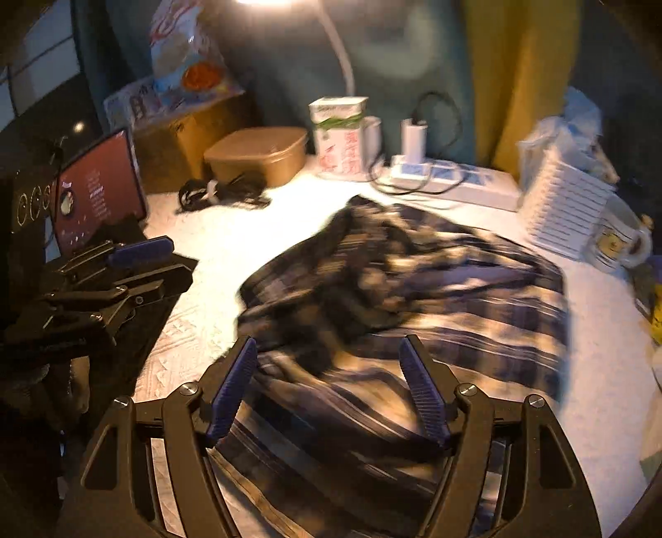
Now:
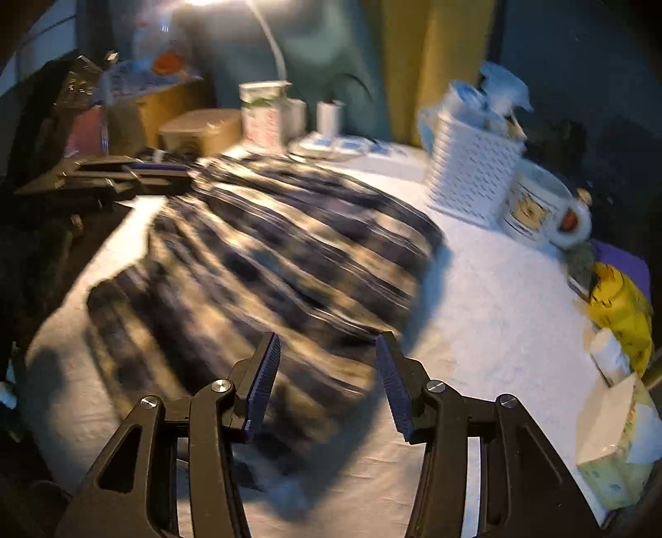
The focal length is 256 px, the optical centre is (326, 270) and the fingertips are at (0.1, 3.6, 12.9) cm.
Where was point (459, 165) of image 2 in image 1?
[560, 204]
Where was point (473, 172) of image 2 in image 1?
[571, 210]
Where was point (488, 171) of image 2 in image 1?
[583, 210]
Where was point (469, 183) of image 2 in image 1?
[567, 220]
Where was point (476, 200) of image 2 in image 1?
[570, 235]
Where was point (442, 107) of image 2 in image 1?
[550, 146]
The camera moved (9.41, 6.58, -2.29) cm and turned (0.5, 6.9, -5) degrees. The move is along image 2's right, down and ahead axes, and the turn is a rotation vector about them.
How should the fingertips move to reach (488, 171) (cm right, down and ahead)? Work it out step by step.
Match in image 1: (583, 210)
Lens distortion: too large to triangulate
Estimated depth ~ 22.0 cm
Right of the camera ~ 17.5 cm
Down from the camera ~ -10.6 cm
From the fingertips = (right, down, depth) - fingertips = (17.5, -10.6, 22.0) - (0.1, 3.6, 12.9) = (17.4, -14.2, 9.1) cm
If I closed now, would that point be between the fingertips? no
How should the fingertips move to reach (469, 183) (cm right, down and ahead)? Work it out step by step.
Match in image 1: (567, 220)
Lens distortion: too large to triangulate
Estimated depth ~ 24.1 cm
Right of the camera ~ 16.0 cm
Down from the camera ~ -9.7 cm
From the fingertips = (right, down, depth) - fingertips = (16.0, -9.7, 24.1) - (0.1, 3.6, 12.9) = (15.9, -13.3, 11.2) cm
If I closed now, would that point be between the fingertips? no
